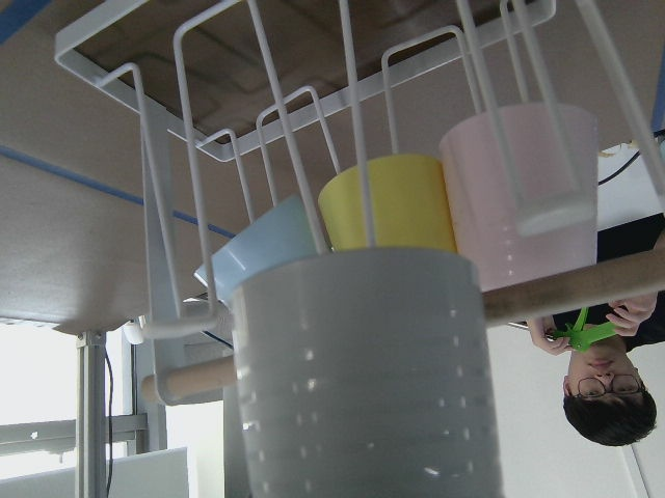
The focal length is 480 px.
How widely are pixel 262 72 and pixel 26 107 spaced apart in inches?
5.48

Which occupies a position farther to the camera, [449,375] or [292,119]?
[292,119]

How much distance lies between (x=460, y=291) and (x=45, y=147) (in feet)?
1.009

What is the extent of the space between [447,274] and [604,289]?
7.6 centimetres

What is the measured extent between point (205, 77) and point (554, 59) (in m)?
0.227

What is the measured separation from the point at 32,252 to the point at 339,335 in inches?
18.20

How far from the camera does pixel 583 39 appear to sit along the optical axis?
1.001 ft

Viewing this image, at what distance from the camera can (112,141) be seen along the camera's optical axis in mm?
323

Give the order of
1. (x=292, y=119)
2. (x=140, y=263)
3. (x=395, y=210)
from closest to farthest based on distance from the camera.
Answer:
(x=395, y=210) < (x=292, y=119) < (x=140, y=263)

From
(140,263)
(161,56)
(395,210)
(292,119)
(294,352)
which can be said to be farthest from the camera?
(140,263)

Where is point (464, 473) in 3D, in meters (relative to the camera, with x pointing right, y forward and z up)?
(0.029, 0.105, -0.049)

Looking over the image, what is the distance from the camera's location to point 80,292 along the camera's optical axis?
58.7 centimetres

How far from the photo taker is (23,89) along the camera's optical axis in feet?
0.874

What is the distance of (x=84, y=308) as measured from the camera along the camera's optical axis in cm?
64.9

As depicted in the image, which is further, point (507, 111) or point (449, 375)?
point (507, 111)

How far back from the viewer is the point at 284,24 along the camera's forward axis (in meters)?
0.252

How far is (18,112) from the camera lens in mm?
282

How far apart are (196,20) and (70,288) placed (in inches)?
17.75

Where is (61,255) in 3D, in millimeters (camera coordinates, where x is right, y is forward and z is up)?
(-272, 479, -8)

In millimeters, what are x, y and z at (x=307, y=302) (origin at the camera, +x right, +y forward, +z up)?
(-6, 108, -12)

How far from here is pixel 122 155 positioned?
338 millimetres

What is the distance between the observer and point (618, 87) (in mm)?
175

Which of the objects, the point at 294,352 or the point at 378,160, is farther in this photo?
the point at 378,160
